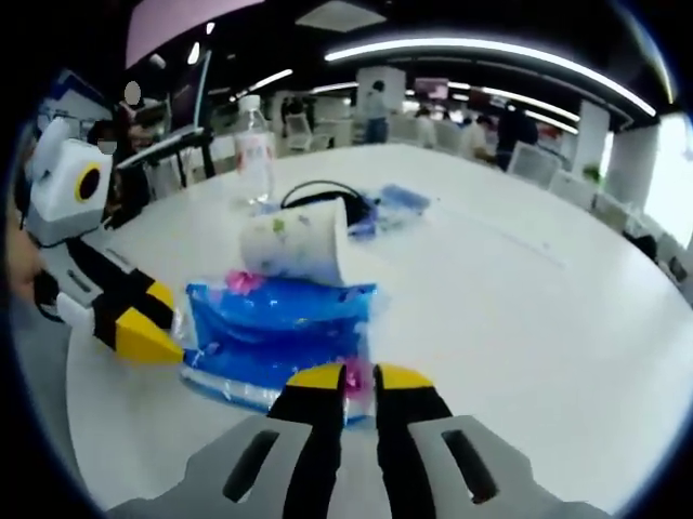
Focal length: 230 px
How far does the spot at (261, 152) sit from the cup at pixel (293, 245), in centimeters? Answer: Roughly 23 centimeters in a straight line.
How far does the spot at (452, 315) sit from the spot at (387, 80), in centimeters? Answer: Roughly 571 centimeters in a straight line.
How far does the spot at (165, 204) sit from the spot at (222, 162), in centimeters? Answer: Roughly 160 centimeters in a straight line.
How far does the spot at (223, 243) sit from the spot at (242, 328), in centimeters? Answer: Roughly 16 centimeters in a straight line.
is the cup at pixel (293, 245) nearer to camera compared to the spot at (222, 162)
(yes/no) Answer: Yes
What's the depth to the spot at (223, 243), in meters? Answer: Depth: 0.24 meters.
